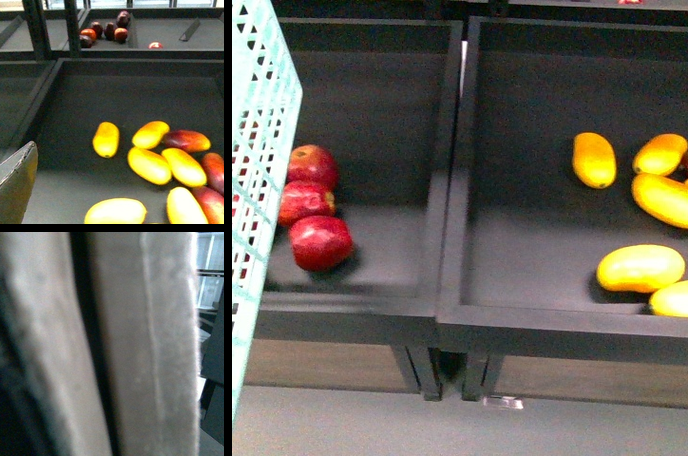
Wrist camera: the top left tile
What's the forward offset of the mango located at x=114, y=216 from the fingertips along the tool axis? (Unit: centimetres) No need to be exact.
19
